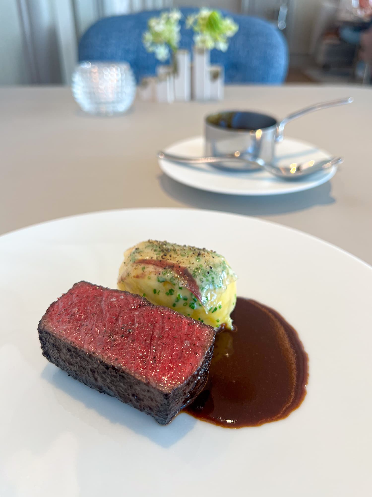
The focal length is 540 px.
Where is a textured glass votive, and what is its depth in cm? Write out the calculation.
Position in the image: (103, 87)
Opposite edges: (72, 84), (135, 89)
Span in pixels = √((135 − 72)² + (89 − 84)²) = 63 px
True span ≈ 7.6 cm
Distance from the camera = focal length × true span / span in pixels = 540 × 7.6 / 63 = 65.1 cm
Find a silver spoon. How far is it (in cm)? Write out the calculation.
Position in the image: (253, 165)
Opposite edges: (157, 156), (339, 163)
Span in pixels = √((339 − 157)² + (163 − 156)²) = 182 px
True span ≈ 16.4 cm
Distance from the camera = focal length × true span / span in pixels = 540 × 16.4 / 182 = 48.7 cm
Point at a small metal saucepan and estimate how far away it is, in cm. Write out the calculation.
Position in the image: (251, 131)
Opposite edges: (205, 142), (352, 101)
Span in pixels = √((352 − 205)² + (142 − 101)²) = 153 px
True span ≈ 14.3 cm
Distance from the camera = focal length × true span / span in pixels = 540 × 14.3 / 153 = 50.5 cm
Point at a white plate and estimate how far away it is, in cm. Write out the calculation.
Position in the image: (246, 178)
Opposite edges: (161, 169), (335, 170)
Span in pixels = √((335 − 161)² + (170 − 169)²) = 174 px
True span ≈ 15.7 cm
Distance from the camera = focal length × true span / span in pixels = 540 × 15.7 / 174 = 48.7 cm
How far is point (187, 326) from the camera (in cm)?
33.9
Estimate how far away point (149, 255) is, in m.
0.37
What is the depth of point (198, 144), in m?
0.55
